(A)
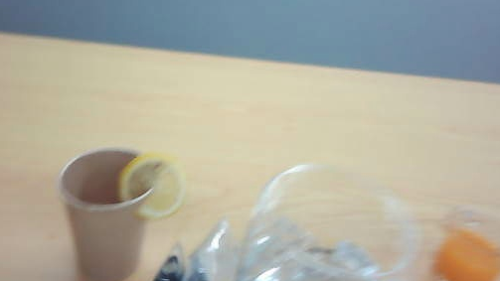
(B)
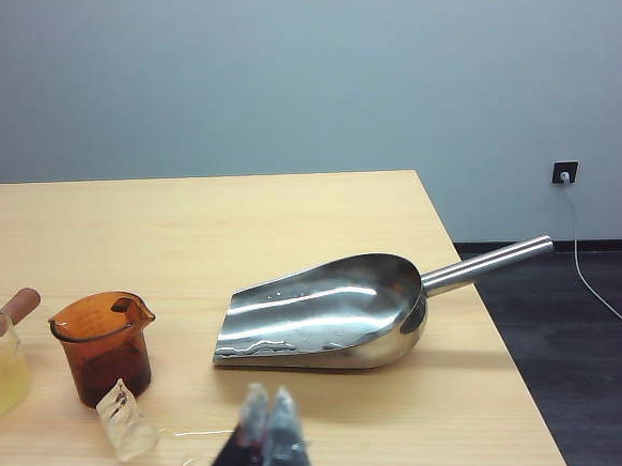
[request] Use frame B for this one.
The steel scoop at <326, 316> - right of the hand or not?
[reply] yes
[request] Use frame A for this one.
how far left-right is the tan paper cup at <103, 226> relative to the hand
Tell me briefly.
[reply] Approximately 8 centimeters to the left.
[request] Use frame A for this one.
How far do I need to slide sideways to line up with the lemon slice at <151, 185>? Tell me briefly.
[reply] Roughly 5 centimeters to the left.
